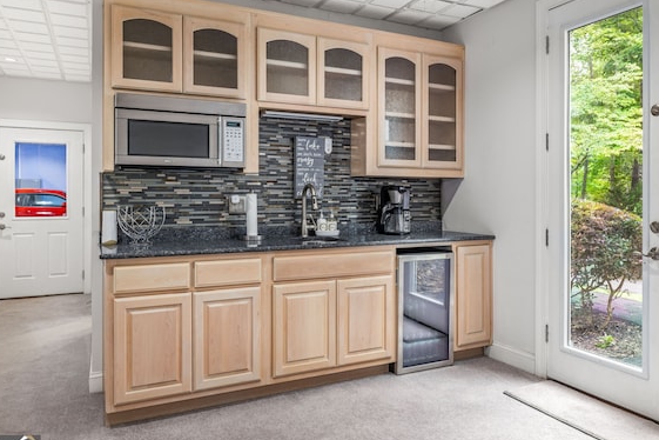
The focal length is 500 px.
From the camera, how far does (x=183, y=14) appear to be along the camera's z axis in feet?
9.60

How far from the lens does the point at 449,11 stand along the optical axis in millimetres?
3636

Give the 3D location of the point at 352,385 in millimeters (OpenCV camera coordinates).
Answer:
(148, 1029, 3133)

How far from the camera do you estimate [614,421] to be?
2.56 metres

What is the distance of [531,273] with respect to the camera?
3293 mm

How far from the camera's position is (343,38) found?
3.36 meters

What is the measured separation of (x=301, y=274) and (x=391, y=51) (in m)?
1.74

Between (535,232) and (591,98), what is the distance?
2.95 ft

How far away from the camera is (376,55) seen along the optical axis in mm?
3483

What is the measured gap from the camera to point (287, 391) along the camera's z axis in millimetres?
3033

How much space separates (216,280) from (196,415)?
2.38ft

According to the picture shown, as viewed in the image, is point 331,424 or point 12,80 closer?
point 331,424

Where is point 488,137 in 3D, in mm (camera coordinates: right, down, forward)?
(1164, -608, 3617)

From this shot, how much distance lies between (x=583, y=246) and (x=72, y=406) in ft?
10.2

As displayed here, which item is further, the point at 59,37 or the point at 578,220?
the point at 59,37

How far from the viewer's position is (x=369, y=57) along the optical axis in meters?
3.45

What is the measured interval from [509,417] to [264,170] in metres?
2.16

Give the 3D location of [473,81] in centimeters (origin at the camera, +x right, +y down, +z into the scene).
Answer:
(110, -105, 373)

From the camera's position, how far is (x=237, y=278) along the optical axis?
280cm

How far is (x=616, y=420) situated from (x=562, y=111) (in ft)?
5.81

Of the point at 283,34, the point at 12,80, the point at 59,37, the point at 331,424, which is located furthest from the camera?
the point at 12,80

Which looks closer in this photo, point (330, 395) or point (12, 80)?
point (330, 395)

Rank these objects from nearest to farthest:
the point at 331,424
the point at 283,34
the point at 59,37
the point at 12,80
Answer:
the point at 331,424, the point at 283,34, the point at 59,37, the point at 12,80
